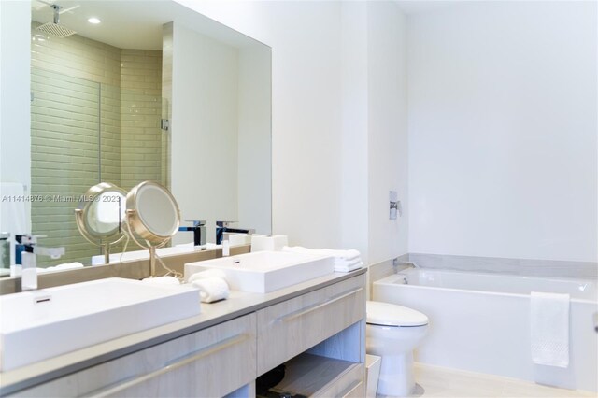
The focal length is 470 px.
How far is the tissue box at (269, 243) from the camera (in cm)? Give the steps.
Edges: (250, 243), (287, 242)
Real span ~ 17.9 cm
Span in pixels = sqrt((287 - 250)**2 + (243 - 242)**2) = 37 px
Depth = focal length * real span / span in pixels = 470 * 17.9 / 37 = 227.4 cm
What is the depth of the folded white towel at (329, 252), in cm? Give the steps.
Edges: (282, 250), (361, 254)
Real span ~ 35.2 cm
Span in pixels = sqrt((361 - 282)**2 + (254 - 250)**2) = 79 px
Depth = focal length * real span / span in pixels = 470 * 35.2 / 79 = 209.4 cm
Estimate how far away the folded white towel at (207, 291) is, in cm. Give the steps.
Edges: (191, 284), (227, 284)
Real span ~ 11.1 cm
Span in pixels = 227 - 191 = 36 px
Depth = focal length * real span / span in pixels = 470 * 11.1 / 36 = 144.9 cm
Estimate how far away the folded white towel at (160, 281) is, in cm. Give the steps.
Edges: (141, 280), (179, 280)
Real span ~ 12.6 cm
Span in pixels = 179 - 141 = 38 px
Depth = focal length * real span / span in pixels = 470 * 12.6 / 38 = 155.8 cm
